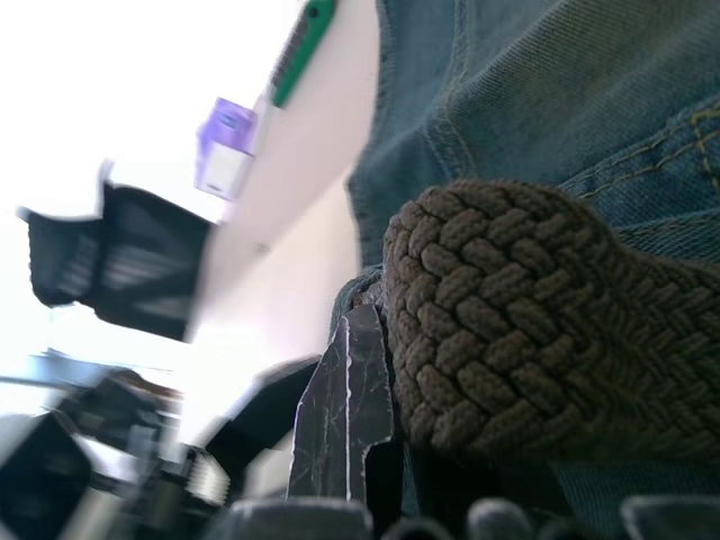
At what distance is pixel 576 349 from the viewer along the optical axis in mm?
62

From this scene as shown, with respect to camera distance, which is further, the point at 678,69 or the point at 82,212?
the point at 82,212

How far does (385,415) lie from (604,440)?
0.033m

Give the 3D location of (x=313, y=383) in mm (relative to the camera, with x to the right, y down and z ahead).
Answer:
(-8, 18, 71)

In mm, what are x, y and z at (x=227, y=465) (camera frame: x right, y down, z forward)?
(-53, 79, 177)

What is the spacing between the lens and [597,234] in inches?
2.58

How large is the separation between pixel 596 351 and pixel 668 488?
0.127ft

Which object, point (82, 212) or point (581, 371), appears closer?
point (581, 371)

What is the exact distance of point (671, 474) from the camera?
0.079m

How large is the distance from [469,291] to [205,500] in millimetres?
161

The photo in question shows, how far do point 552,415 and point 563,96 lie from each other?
10.8 centimetres

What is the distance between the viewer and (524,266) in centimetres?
6.2

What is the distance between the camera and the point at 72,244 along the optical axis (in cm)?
100.9

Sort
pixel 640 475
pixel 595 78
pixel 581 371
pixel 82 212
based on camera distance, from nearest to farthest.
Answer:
pixel 581 371 < pixel 640 475 < pixel 595 78 < pixel 82 212

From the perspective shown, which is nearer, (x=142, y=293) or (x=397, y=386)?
(x=397, y=386)

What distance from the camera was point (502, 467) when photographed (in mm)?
60

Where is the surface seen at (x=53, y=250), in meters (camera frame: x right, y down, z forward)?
(-0.707, -0.042, 1.005)

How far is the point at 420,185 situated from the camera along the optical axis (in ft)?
0.631

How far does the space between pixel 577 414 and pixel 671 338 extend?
2.1cm

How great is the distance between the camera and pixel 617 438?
0.213ft

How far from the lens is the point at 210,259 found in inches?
30.47

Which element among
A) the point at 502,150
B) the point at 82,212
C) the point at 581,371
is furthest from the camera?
the point at 82,212

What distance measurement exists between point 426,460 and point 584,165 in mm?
98
